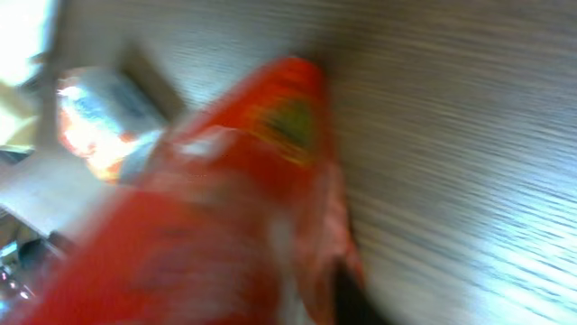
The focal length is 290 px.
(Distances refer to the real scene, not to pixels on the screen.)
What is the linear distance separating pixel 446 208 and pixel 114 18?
19.3 cm

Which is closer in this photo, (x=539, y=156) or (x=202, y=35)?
(x=539, y=156)

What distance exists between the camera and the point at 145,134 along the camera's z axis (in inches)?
6.89

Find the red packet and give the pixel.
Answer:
(225, 208)

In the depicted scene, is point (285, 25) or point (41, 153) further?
point (41, 153)

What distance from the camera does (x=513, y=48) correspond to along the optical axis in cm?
8.4

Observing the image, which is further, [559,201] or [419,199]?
[419,199]

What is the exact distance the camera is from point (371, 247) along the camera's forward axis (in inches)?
6.01

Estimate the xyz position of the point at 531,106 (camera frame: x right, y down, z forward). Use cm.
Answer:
(7.5, -1.7, 8.8)

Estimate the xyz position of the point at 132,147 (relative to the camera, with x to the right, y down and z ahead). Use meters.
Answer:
(-0.092, -0.008, 0.174)

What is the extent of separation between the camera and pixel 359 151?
0.127m

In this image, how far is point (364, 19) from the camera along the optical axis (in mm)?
99

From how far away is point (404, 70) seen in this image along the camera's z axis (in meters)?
0.101

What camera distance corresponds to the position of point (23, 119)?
0.219m

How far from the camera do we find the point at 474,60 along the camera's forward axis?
89 millimetres

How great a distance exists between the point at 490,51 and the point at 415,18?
24mm

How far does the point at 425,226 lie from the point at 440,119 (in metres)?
0.051

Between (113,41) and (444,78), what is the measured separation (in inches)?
6.97
